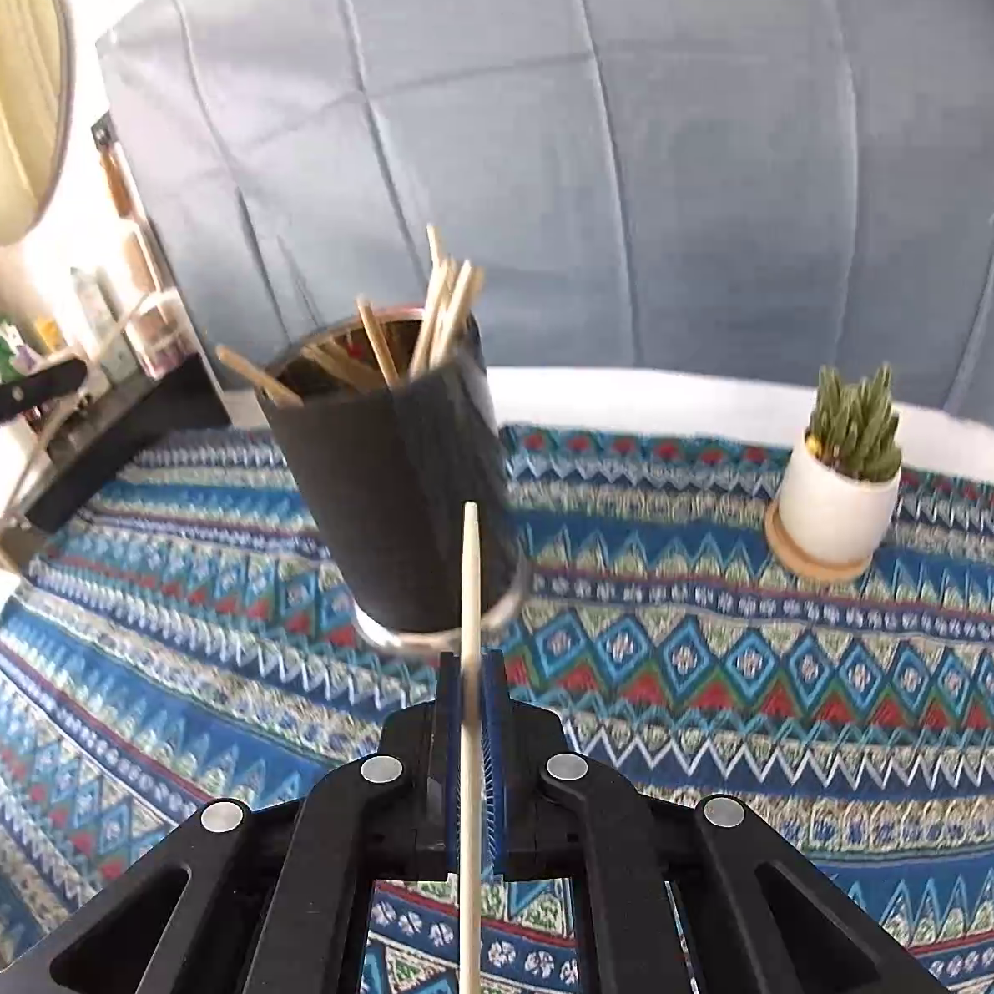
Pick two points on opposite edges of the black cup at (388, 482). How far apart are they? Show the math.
Real size: about 9.8 cm
Opposite edges: (312, 515), (498, 437)
Apparent size = sqrt((498 - 312)^2 + (515 - 437)^2) = 202 px
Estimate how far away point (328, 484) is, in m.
0.221
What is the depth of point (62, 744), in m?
0.281
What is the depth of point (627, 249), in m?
0.372
